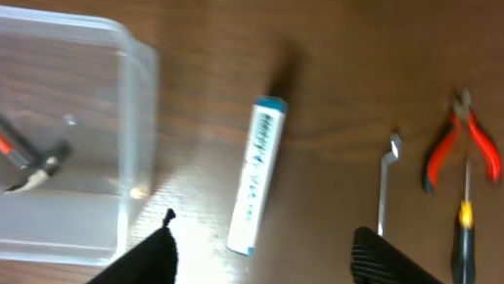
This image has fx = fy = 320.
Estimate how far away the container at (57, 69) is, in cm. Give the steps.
Real span ≈ 26.6 cm
Opposite edges: (46, 261), (56, 13)
Span in pixels = √((56 − 46)² + (261 − 13)²) = 248 px
Depth = focal length × real span ÷ span in pixels = 320 × 26.6 ÷ 248 = 34.3 cm
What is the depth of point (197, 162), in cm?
33.2
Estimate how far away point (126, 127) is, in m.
0.33
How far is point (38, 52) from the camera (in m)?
0.31
